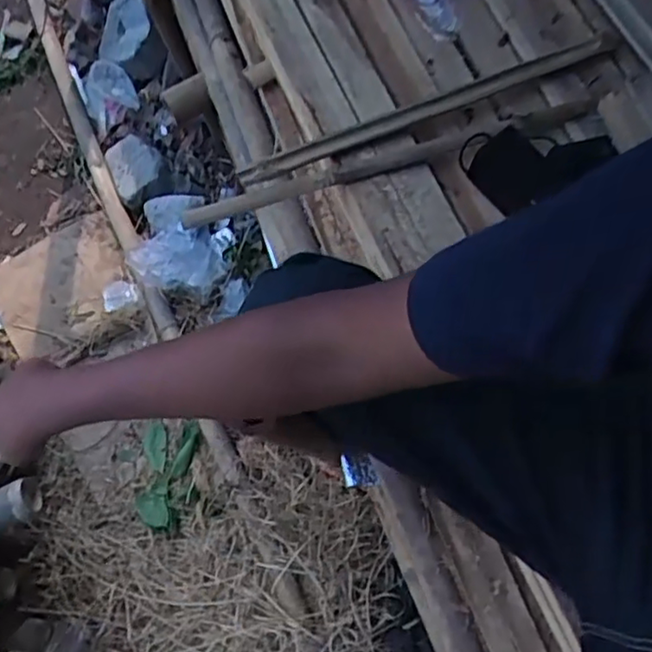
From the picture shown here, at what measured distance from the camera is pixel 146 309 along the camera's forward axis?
163.3 centimetres

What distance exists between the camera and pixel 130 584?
140.6cm

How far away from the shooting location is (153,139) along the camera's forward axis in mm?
1832

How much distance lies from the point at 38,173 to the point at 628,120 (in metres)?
1.64

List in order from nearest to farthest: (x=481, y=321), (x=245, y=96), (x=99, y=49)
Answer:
(x=481, y=321), (x=245, y=96), (x=99, y=49)

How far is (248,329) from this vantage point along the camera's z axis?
1.437 ft

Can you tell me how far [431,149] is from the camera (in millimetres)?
776

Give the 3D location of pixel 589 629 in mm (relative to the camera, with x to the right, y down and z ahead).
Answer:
(222, 256, 549)

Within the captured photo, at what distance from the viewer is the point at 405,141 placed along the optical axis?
78.4 cm

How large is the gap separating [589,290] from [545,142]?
560 mm

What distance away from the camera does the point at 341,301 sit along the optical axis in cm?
42.5

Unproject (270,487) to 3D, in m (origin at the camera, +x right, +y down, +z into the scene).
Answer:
(-0.124, 0.358, 1.443)

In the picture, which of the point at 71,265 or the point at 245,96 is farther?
the point at 71,265

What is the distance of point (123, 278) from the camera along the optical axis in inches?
66.28

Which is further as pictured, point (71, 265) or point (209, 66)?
point (71, 265)

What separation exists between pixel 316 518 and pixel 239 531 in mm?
171

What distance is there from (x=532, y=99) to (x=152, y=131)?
1.29 m

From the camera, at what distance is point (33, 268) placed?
5.637 feet

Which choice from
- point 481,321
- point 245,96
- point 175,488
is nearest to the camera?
point 481,321

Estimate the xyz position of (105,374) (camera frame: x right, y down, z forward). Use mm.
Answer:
(-164, 36, 482)

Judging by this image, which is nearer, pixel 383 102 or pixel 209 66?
pixel 383 102

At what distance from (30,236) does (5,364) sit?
38.8cm

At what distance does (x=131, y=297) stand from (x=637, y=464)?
138.2 centimetres
